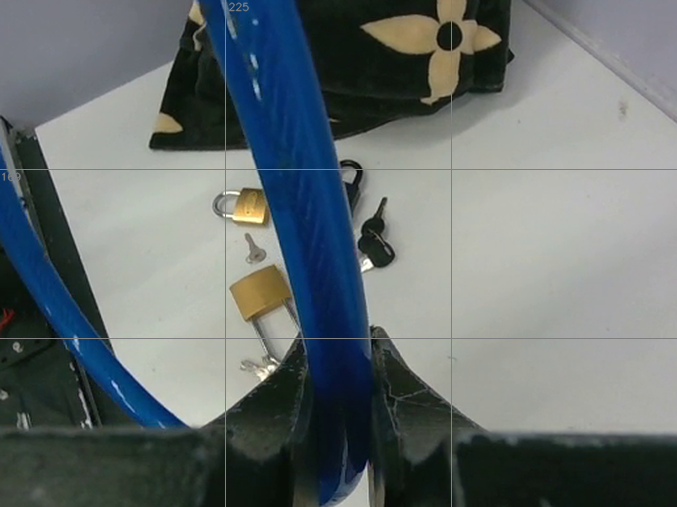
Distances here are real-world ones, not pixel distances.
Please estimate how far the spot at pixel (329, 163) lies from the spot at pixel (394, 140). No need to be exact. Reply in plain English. Just about 59 centimeters.
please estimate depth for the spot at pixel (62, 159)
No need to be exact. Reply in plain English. The camera is 72 centimeters from the spot at pixel (62, 159).
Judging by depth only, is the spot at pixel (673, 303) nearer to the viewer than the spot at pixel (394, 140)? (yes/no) Yes.
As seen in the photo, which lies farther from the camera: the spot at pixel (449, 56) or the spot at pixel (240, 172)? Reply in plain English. Probably the spot at pixel (240, 172).
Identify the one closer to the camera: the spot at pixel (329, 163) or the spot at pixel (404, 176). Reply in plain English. It's the spot at pixel (329, 163).
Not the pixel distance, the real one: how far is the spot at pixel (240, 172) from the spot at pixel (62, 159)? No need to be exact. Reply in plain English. Around 27 centimeters.
